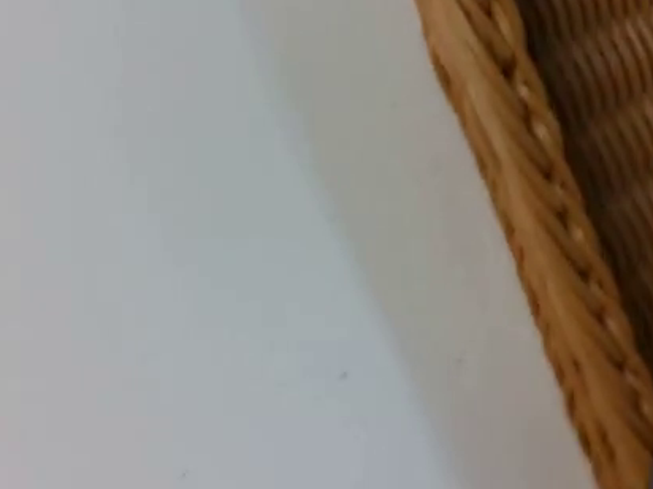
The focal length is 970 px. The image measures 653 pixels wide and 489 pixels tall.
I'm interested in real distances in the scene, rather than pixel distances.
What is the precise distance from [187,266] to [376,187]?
0.062m

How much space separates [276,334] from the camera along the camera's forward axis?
0.934ft

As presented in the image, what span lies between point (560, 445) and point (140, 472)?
0.134m

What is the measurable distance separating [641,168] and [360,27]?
104mm

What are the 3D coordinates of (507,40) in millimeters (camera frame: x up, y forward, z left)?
(52, 244, -46)

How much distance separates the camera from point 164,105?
0.274m

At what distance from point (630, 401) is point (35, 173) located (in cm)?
16.5

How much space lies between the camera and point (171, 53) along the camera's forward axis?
275 millimetres

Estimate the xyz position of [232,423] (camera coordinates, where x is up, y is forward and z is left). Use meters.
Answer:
(-0.051, 0.280, 0.027)

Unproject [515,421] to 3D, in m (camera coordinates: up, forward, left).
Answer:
(-0.057, 0.311, -0.061)

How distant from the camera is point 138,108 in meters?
0.272

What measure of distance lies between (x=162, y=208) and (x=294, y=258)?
0.135ft

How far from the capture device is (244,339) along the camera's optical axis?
282 mm

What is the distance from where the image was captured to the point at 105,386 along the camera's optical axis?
26.9cm

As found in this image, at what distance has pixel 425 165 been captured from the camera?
0.301 m

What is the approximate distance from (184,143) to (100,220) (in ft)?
0.105

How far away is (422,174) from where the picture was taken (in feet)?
0.986

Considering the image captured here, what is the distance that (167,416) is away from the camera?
0.274 m
